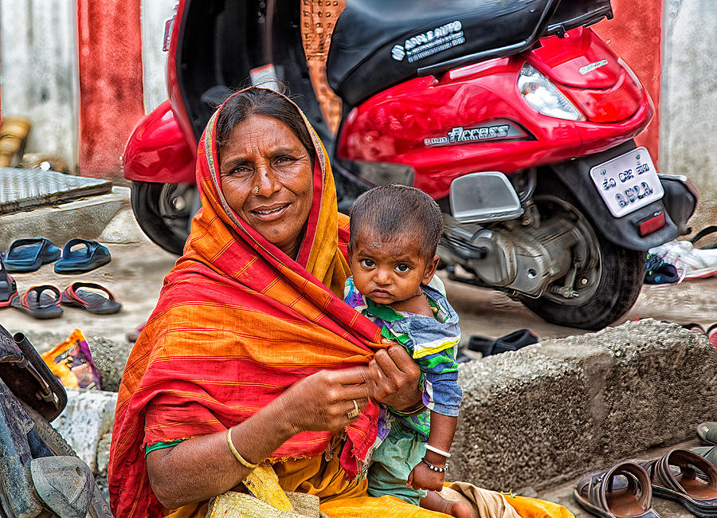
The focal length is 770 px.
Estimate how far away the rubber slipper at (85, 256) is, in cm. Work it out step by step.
Opposite edges: (55, 261), (110, 261)
True size across the line of sight ≈ 35.3 cm
Apparent size = 110 − 55 = 55 px
Distance = focal length × true size / apparent size = 770 × 35.3 / 55 = 494.2 cm
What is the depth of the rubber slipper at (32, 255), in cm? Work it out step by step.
Opposite edges: (4, 256), (60, 253)
True size across the line of sight ≈ 34.7 cm
Apparent size = √((60 − 4)² + (256 − 253)²) = 56 px
Distance = focal length × true size / apparent size = 770 × 34.7 / 56 = 477.1 cm
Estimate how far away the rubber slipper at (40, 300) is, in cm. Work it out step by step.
Opposite edges: (10, 304), (61, 300)
True size across the line of sight ≈ 28.0 cm
Apparent size = √((61 − 10)² + (304 − 300)²) = 51 px
Distance = focal length × true size / apparent size = 770 × 28.0 / 51 = 422.7 cm
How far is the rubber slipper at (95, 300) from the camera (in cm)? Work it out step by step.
Opposite edges: (64, 289), (121, 307)
True size across the line of sight ≈ 34.5 cm
Apparent size = √((121 − 64)² + (307 − 289)²) = 60 px
Distance = focal length × true size / apparent size = 770 × 34.5 / 60 = 442.8 cm
